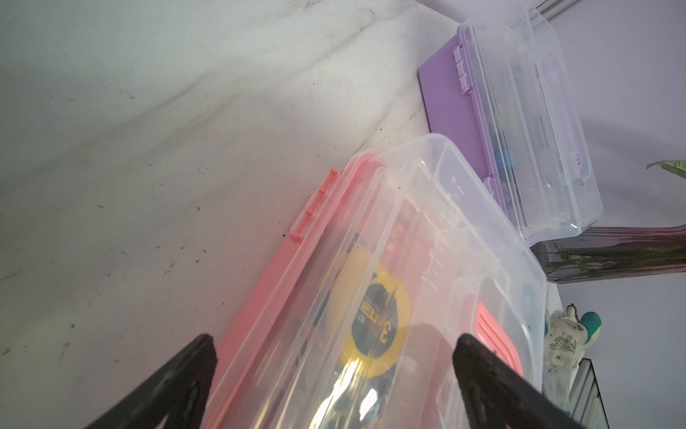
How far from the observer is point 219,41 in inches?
7.67

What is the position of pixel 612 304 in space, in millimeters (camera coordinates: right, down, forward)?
(590, 187, 515)

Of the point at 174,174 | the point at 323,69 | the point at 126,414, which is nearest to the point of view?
the point at 126,414

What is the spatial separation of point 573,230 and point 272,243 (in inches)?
12.00

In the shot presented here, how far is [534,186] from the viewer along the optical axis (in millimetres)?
276

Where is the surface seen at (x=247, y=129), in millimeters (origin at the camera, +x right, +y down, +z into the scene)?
(-74, -62, 195)

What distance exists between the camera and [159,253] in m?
0.151

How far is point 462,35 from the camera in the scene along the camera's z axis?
0.295 m

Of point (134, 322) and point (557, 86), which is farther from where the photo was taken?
point (557, 86)

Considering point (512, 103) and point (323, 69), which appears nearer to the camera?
point (323, 69)

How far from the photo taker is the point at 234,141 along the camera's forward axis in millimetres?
188

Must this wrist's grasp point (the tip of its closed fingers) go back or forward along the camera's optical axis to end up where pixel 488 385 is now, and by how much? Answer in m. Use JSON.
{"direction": "back", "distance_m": 0.020}

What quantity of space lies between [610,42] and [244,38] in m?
0.678

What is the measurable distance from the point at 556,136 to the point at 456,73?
135 mm

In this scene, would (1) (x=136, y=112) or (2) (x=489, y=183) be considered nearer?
(1) (x=136, y=112)

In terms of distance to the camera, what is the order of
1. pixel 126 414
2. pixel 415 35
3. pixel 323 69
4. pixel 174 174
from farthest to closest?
pixel 415 35 → pixel 323 69 → pixel 174 174 → pixel 126 414

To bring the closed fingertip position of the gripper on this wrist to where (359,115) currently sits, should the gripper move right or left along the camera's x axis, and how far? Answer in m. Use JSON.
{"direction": "right", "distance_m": 0.024}

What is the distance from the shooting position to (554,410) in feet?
0.198

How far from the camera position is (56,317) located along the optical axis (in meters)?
0.123

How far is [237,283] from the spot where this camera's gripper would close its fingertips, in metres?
0.106

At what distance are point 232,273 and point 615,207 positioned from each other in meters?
0.711

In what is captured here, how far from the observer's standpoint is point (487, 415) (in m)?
0.079

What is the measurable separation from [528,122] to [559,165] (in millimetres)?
58

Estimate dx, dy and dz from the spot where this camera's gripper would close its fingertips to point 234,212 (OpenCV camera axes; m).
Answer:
(-0.078, -0.050, 0.084)

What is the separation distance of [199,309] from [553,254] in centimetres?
58.8

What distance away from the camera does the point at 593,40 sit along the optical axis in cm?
47.8

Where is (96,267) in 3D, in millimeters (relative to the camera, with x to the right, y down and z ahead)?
(-135, 30, 134)
